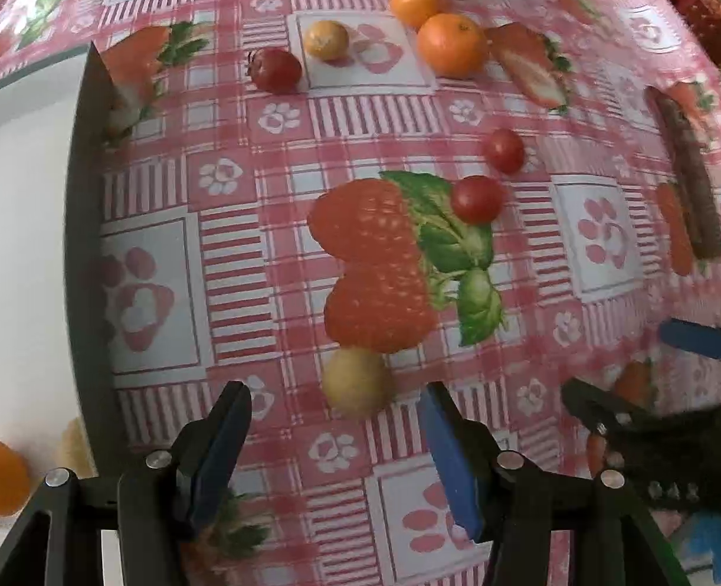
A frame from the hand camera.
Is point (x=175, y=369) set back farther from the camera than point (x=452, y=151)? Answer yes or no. No
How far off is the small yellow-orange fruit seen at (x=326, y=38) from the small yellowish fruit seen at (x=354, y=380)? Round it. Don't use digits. Fifteen centimetres
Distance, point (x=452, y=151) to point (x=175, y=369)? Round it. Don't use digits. Fifteen centimetres
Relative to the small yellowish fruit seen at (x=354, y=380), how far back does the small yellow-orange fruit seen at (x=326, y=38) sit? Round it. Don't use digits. Two centimetres
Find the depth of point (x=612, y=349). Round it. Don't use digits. Sixteen centimetres
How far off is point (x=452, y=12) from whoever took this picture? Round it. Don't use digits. Seventeen centimetres
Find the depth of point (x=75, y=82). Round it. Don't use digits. Twelve centimetres
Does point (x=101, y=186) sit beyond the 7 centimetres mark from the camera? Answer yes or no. Yes
